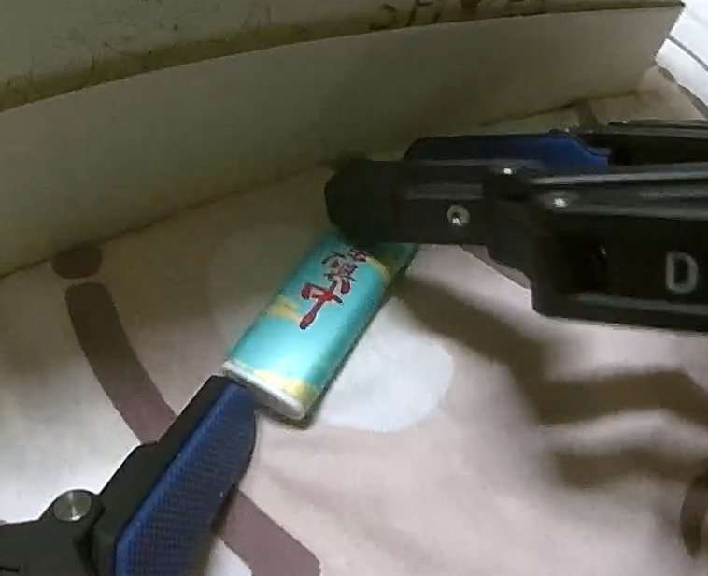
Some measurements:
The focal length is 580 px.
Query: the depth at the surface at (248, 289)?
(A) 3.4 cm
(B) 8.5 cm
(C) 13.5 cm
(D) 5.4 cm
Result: C
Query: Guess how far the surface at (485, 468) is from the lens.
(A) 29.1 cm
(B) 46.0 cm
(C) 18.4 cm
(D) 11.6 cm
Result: D
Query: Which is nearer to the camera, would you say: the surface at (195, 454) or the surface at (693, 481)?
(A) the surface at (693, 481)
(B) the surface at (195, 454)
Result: B
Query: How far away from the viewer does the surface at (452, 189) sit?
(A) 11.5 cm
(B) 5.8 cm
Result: A
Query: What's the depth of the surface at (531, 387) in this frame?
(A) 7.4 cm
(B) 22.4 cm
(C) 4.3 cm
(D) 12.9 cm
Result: D
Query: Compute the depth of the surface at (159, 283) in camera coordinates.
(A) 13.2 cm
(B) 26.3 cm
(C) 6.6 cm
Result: A
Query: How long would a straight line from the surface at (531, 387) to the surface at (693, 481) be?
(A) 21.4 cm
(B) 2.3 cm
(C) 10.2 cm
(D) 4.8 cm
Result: D
